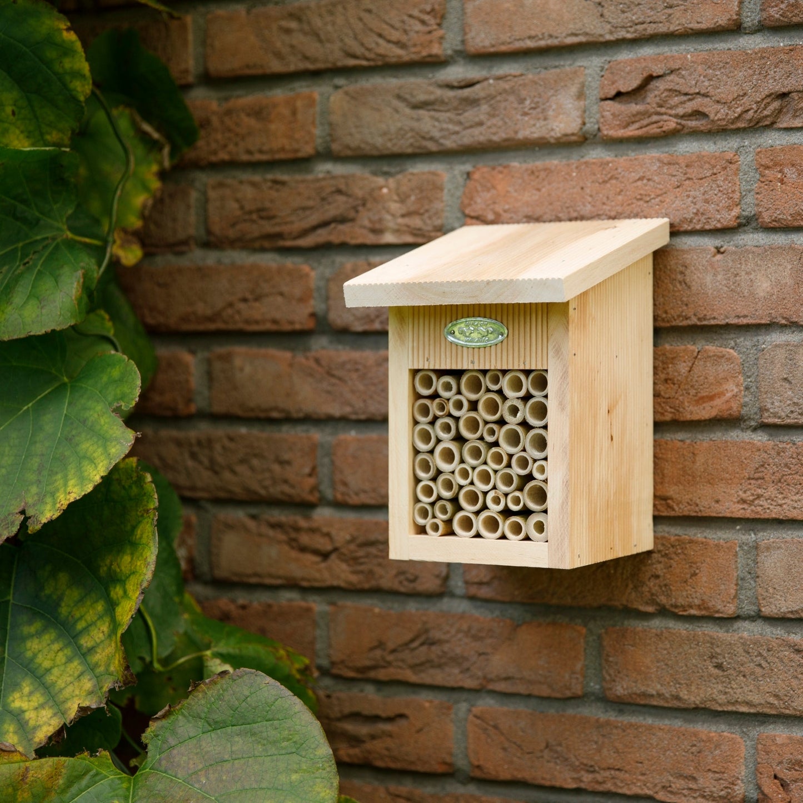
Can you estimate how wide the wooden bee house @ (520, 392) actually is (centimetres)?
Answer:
17.0cm
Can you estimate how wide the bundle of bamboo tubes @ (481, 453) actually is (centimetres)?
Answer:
8.7cm
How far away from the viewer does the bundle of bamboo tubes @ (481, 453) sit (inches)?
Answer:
38.9in
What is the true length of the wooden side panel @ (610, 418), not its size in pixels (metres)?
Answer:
0.191m
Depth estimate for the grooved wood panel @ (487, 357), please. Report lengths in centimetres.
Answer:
98.0cm
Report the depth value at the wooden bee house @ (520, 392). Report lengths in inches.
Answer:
38.5in
